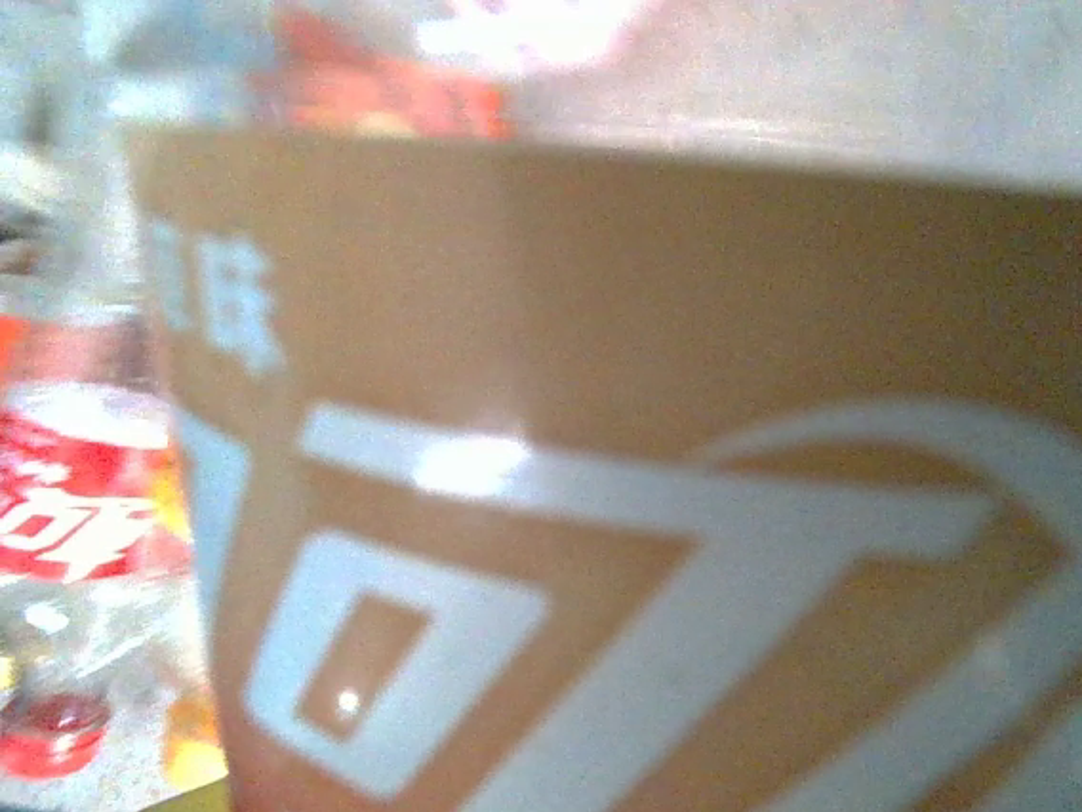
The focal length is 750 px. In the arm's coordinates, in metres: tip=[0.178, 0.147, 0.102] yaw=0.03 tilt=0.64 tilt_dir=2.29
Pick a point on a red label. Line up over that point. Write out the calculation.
Red label: at (79, 506)
Spot straight below the gripper: (793, 615)
Offset right in the image ~ -0.191 m
Offset up in the image ~ 0.028 m
Image right, in the arm's axes = (cos(yaw), sin(yaw)) = (cos(0.03), sin(0.03)) = (1.000, 0.030)
Image up, in the arm's axes = (-sin(yaw), cos(yaw)) = (-0.030, 1.000)
Move = offset right * image right + offset up * image up = -0.191 * (1.000, 0.030) + 0.028 * (-0.030, 1.000) = (-0.192, 0.022) m
Goal = tip + move = (0.178, 0.147) + (-0.192, 0.022) = (-0.014, 0.169) m
Distance to move = sqrt((-0.192)**2 + 0.022**2) = 0.193 m
Lined up already (within 0.02 m)? 0.193 >= 0.02, so no
